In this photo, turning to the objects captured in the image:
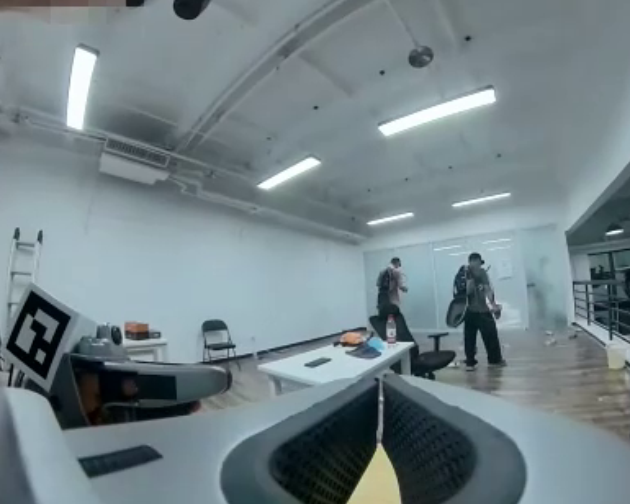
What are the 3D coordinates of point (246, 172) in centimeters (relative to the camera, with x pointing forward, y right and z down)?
(497.6, -140.8, -156.8)

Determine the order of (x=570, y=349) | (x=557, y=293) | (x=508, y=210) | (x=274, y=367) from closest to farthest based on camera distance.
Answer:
(x=274, y=367)
(x=570, y=349)
(x=557, y=293)
(x=508, y=210)

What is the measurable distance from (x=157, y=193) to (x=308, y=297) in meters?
3.736

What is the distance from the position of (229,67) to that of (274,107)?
994 millimetres

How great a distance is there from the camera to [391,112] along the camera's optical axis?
10.689 feet

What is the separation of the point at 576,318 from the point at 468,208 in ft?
11.870

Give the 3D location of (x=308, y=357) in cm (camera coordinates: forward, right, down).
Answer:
(158.4, -6.2, 68.9)

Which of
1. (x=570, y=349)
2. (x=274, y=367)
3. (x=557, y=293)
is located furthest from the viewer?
(x=557, y=293)

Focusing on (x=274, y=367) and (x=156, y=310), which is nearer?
(x=274, y=367)

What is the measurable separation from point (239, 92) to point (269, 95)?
1.615 feet

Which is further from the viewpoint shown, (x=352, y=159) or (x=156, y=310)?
(x=352, y=159)

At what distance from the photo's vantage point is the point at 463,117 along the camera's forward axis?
3.076m

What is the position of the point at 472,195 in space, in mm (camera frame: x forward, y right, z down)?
(5105, 3724, -1417)

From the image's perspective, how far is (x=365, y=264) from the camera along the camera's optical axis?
685.2cm

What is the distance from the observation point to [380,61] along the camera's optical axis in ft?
7.878

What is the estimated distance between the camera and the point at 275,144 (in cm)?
428.9

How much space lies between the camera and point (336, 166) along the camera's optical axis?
196.73 inches

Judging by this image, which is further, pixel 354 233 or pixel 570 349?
pixel 354 233

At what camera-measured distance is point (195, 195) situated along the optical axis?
13.417ft

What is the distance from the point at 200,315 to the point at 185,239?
1300 mm

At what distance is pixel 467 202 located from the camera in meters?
4.475

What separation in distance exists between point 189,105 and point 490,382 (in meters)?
5.000

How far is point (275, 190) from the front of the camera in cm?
533.5
